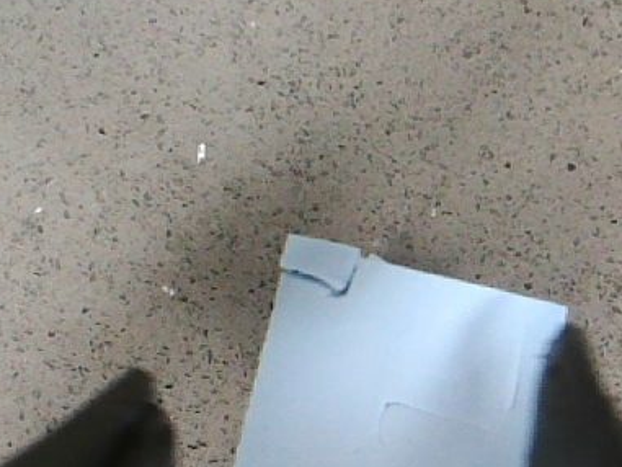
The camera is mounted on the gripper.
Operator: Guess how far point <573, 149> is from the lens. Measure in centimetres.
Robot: 29.1
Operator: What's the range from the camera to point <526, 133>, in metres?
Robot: 0.293
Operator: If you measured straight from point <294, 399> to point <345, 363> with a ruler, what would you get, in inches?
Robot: 0.5
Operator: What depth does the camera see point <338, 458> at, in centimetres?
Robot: 16.2
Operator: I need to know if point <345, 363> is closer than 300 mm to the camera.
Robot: Yes.
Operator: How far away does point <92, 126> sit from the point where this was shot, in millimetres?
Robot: 306
